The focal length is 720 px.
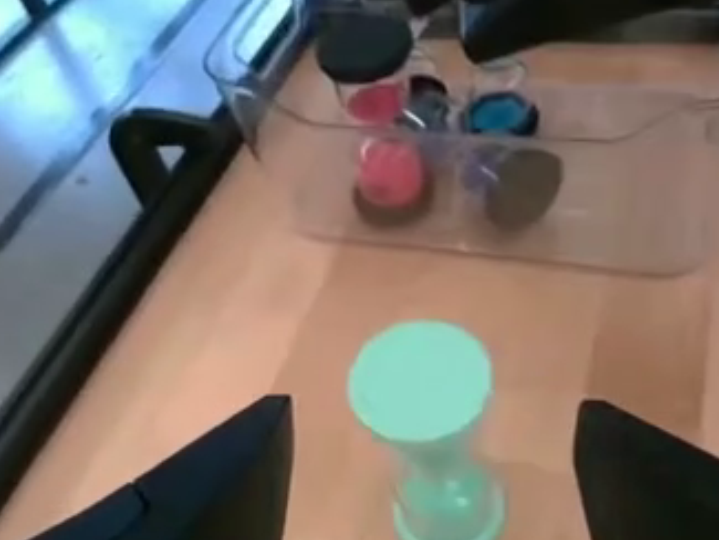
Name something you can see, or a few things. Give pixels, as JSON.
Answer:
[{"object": "teal-capped clear hourglass", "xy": [428, 443]}]

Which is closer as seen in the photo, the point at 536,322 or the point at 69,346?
the point at 536,322

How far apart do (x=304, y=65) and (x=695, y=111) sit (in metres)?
0.19

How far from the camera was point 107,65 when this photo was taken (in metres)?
2.42

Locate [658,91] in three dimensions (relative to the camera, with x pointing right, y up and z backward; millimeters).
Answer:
(180, 107, -433)

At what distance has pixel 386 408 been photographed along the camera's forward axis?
0.690ft

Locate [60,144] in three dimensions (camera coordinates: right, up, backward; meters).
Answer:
(-0.886, 0.369, -2.143)

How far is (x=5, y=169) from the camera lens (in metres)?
2.10

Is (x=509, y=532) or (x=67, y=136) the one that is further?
(x=67, y=136)

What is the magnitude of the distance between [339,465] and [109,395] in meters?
0.13

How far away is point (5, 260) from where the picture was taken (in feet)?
5.98

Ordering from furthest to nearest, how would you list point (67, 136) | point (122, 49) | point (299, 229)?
point (122, 49)
point (67, 136)
point (299, 229)

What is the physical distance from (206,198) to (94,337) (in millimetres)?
118

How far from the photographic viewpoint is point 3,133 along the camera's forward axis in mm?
2236

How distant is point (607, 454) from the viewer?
3.62 inches

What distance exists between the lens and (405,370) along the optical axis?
218 mm

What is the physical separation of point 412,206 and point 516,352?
0.09 m

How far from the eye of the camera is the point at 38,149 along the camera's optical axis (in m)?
2.15
